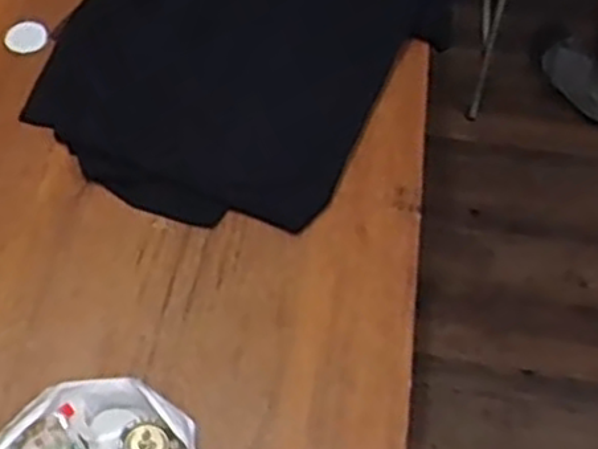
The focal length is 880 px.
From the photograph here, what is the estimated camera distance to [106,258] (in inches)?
38.15

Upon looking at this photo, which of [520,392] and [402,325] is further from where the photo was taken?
[520,392]

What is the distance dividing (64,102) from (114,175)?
11.8 cm

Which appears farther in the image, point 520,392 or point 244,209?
point 520,392

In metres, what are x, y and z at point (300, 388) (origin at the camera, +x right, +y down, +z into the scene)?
(0.001, 0.168, 0.899)

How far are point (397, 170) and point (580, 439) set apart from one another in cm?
94.2

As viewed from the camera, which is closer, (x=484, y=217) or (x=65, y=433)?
(x=65, y=433)

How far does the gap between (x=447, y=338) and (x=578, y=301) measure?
11.73 inches

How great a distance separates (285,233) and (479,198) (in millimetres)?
1056

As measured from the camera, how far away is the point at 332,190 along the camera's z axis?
1.018 m

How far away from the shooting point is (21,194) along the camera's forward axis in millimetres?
1014

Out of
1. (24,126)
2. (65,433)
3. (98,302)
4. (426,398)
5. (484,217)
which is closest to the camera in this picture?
(65,433)

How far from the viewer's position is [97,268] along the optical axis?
96.2 cm

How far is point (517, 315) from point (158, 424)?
3.858 feet

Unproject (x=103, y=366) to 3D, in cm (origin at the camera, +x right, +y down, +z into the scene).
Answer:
(-20.3, 14.7, 89.4)

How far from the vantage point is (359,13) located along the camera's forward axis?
1.077m

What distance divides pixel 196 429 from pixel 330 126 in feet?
1.245

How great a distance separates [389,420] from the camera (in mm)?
883

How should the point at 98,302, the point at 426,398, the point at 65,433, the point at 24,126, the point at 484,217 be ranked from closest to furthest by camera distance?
1. the point at 65,433
2. the point at 98,302
3. the point at 24,126
4. the point at 426,398
5. the point at 484,217

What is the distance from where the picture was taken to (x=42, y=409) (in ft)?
2.740

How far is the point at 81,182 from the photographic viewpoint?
1.022 metres

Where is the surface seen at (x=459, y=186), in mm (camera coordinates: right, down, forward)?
(348, -83, 1964)

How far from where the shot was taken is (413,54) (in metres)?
1.144
